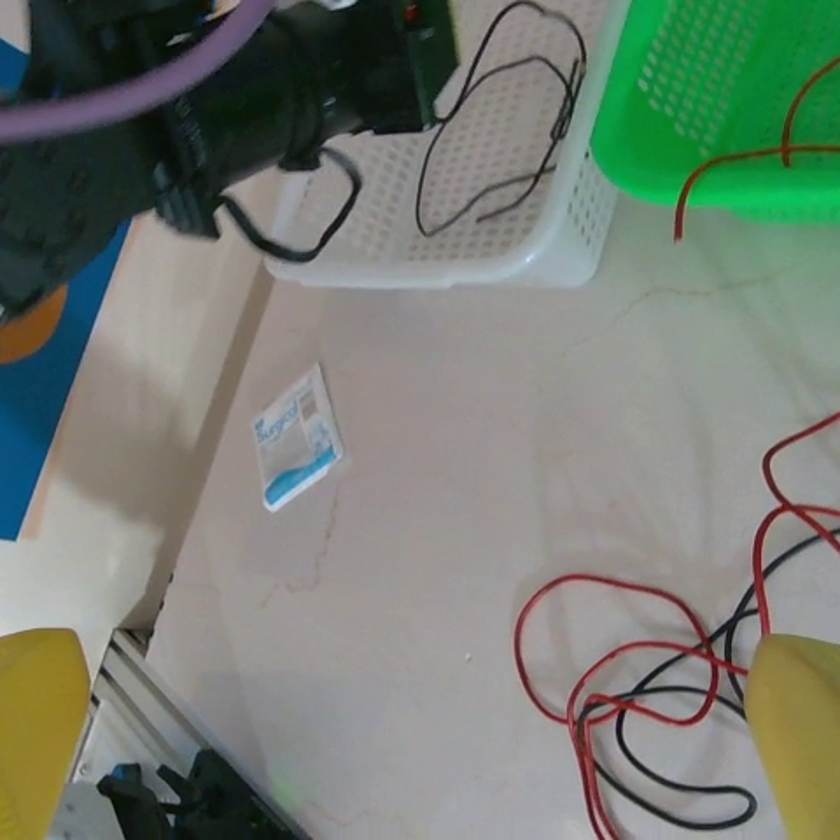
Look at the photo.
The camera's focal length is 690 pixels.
To center the gripper on the knot @ (x=674, y=692), go left or right? Answer: Right, as far as I can tell.
How far in the gripper's pointing direction does the knot @ (x=674, y=692) lie beyond the fingertips? [m] Answer: Looks like 0.176 metres.
In gripper-forward terms, how far away is the green basket @ (x=762, y=105) from the tips? [m] Answer: 0.356 metres or so.
Is it a move to the right to line the TCP up with the green basket @ (x=762, y=105)? (yes/no) Answer: yes
